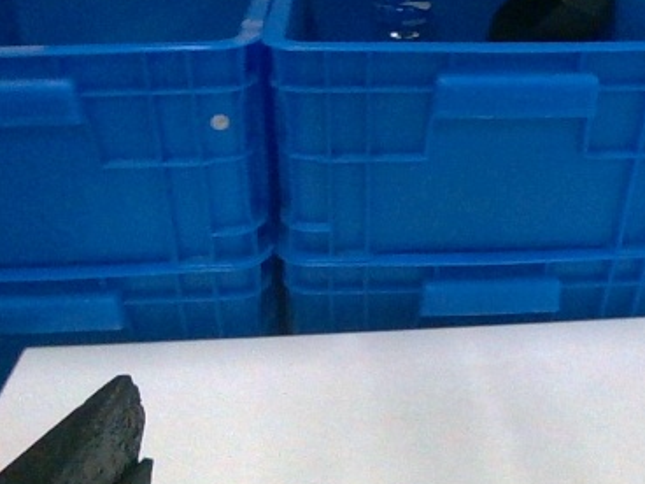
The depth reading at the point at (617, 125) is 0.455m.
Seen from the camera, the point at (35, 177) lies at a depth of 0.465m.
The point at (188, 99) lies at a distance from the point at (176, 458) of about 0.216m.
